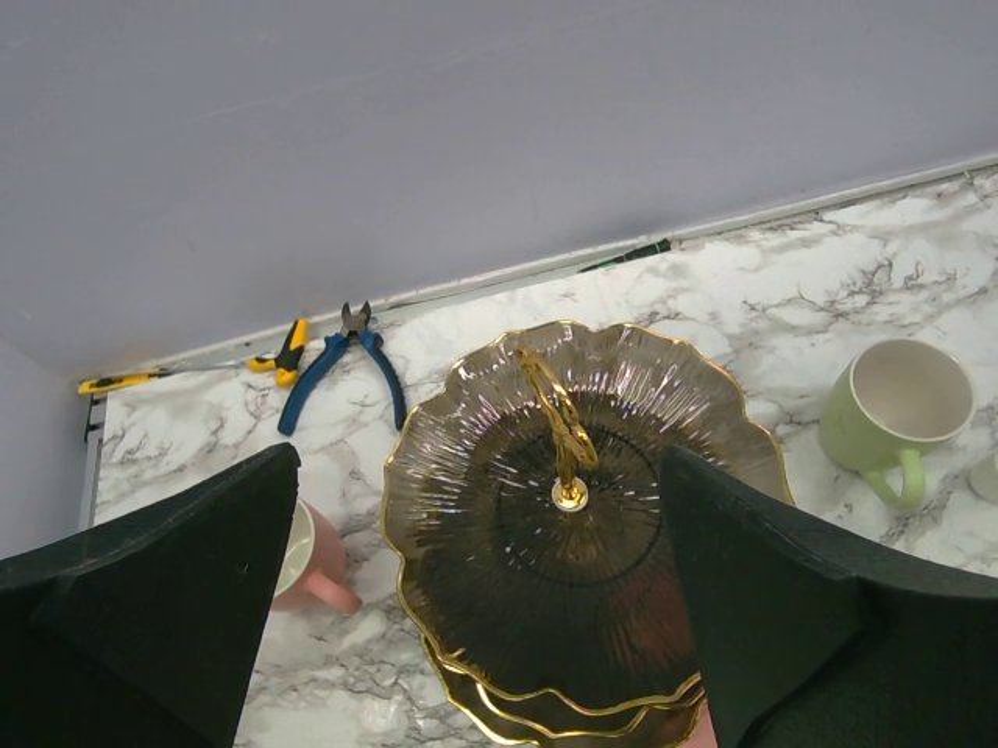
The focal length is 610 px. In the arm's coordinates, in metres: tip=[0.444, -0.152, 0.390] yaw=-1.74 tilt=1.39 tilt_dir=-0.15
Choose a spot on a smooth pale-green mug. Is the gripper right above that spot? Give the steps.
Smooth pale-green mug: at (898, 404)
Going straight down, the gripper lands at: (515, 566)
Gap right in the image ≈ 0.283 m
Gap up in the image ≈ 0.158 m
Image right, in the arm's axes = (cos(yaw), sin(yaw)) = (cos(-1.74), sin(-1.74)) = (-0.168, -0.986)
Image up, in the arm's axes = (-sin(yaw), cos(yaw)) = (0.986, -0.168)
Move = gap right * image right + gap up * image up = 0.283 * (-0.168, -0.986) + 0.158 * (0.986, -0.168) = (0.108, -0.306) m
New position = tip + move = (0.444, -0.152) + (0.108, -0.306) = (0.552, -0.458) m
Distance to move = sqrt(0.108^2 + (-0.306)^2) = 0.324 m
Lined up (within 0.02 m)? 0.324 >= 0.02, so no
